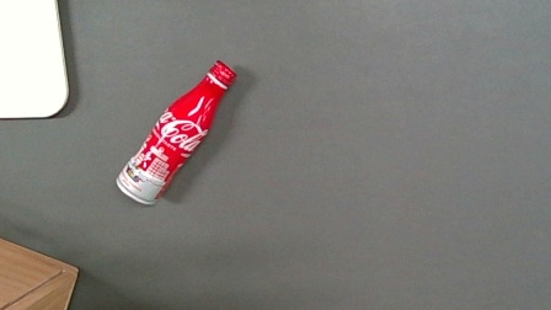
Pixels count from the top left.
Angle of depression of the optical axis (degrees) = 82
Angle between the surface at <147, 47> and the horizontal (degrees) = 0
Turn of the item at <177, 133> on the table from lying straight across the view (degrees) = 52
